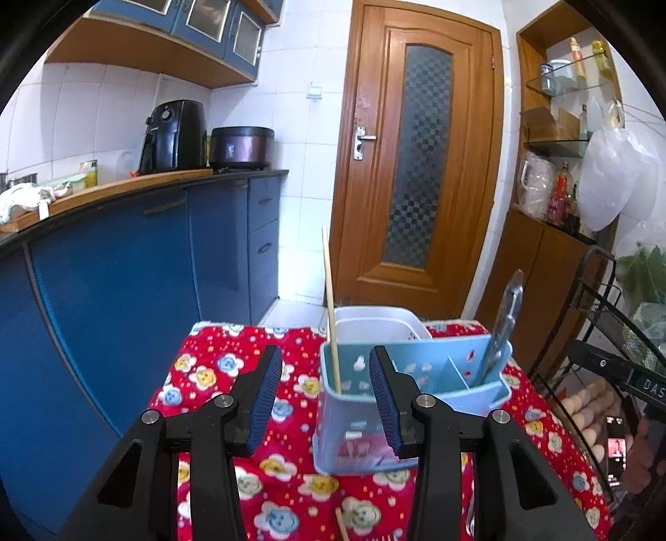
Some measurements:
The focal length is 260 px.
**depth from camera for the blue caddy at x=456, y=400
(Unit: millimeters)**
Roughly 162 millimeters from the viewpoint.

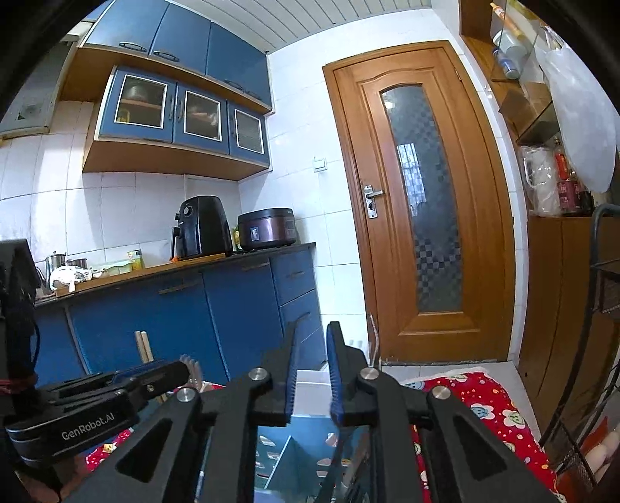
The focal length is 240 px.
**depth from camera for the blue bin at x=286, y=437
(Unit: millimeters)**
Roughly 139 millimeters from the viewpoint.

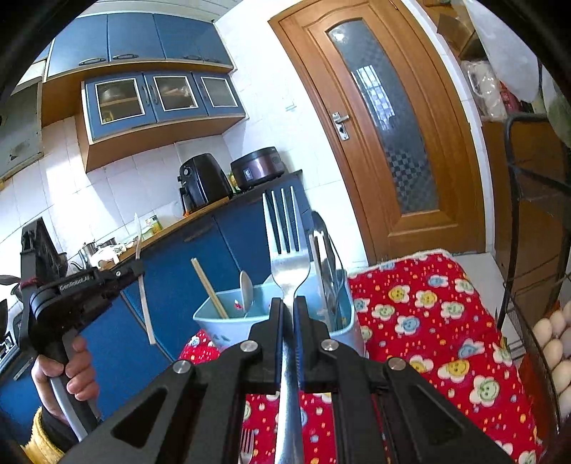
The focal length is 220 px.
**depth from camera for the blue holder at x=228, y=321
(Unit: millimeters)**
Roughly 220 millimeters from the viewpoint.

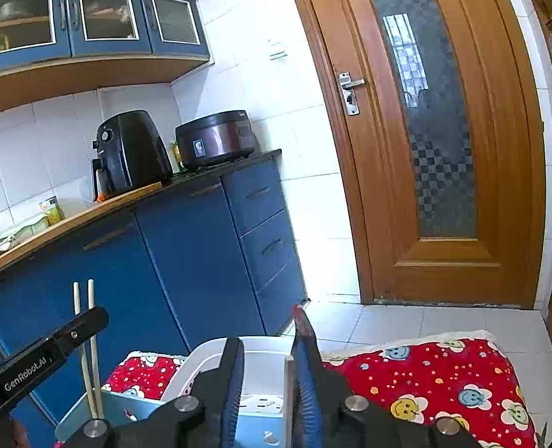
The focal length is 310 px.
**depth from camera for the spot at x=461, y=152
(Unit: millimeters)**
Roughly 1004 millimeters from the viewpoint.

